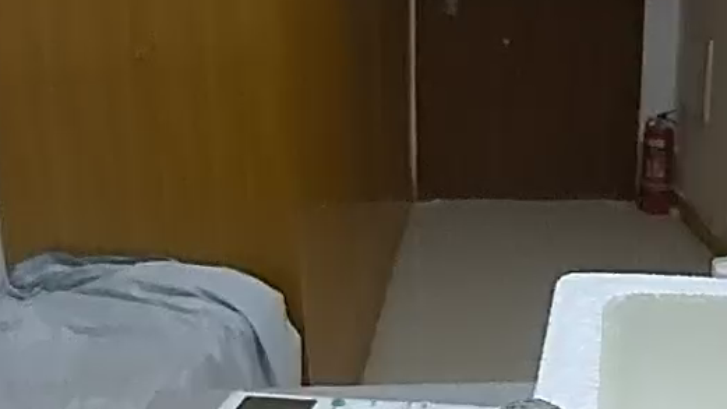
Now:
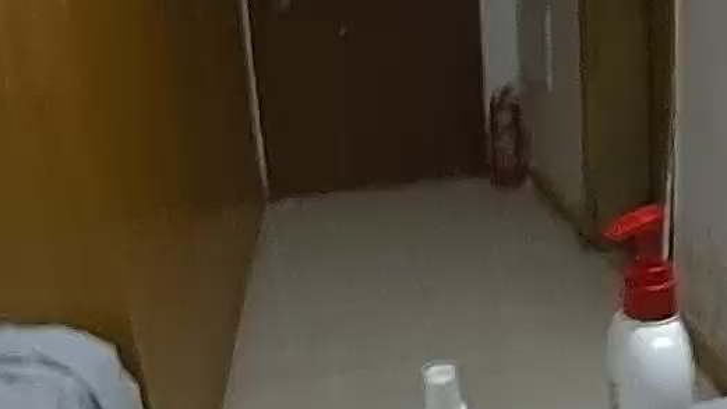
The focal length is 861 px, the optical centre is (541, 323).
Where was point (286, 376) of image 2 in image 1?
[425, 356]
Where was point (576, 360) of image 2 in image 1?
hidden
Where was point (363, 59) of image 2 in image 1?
[524, 70]
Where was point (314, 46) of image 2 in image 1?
[477, 52]
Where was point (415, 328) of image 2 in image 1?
hidden
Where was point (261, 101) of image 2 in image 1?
[419, 99]
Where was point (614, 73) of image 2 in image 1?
out of view
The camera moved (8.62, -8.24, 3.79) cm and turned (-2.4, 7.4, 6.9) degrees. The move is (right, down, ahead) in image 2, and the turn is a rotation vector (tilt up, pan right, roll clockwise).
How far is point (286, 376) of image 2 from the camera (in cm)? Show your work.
In image 1: (425, 356)
Lens distortion: too large to triangulate
Depth ≈ 234.2 cm
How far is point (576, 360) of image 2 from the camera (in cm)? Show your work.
In image 1: hidden, so can't triangulate
Depth ≈ 235.0 cm
